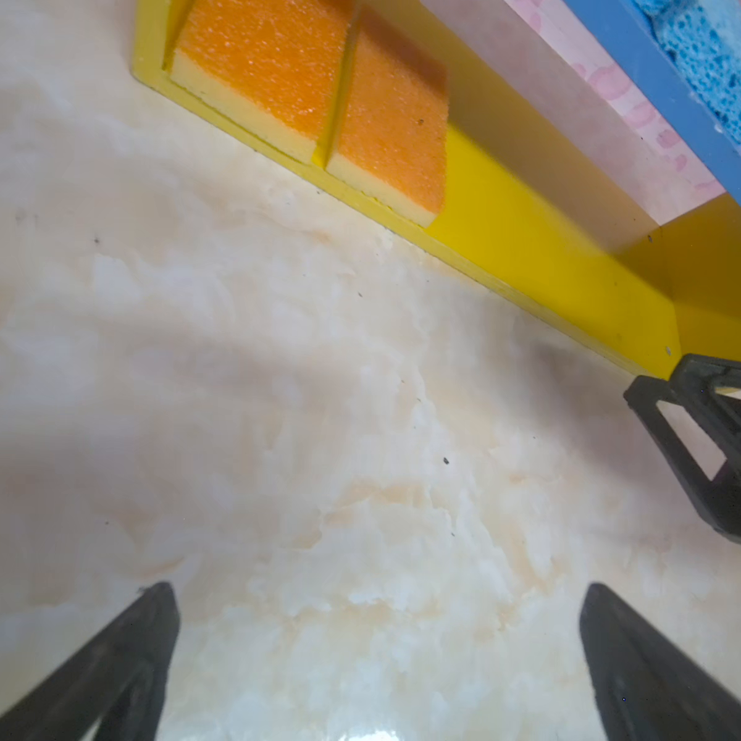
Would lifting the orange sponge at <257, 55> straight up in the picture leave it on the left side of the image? yes
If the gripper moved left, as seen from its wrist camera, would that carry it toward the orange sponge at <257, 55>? yes
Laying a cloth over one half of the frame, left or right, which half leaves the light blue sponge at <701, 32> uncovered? left
